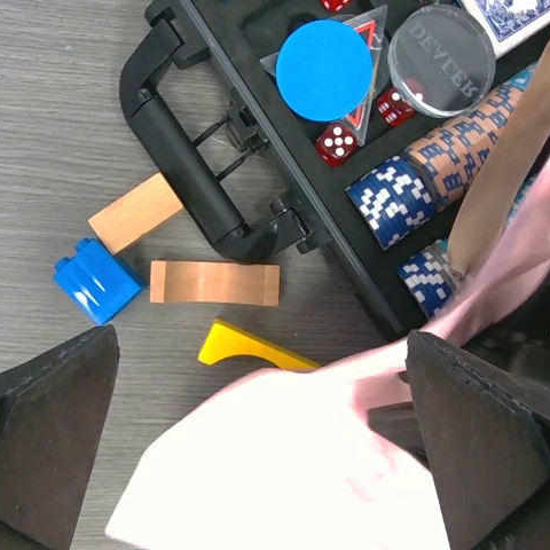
Question: Output the position of the blue disc relative to the camera: x, y, z in mm, axes x right, y down, z forward.
Answer: (29, -107, 255)

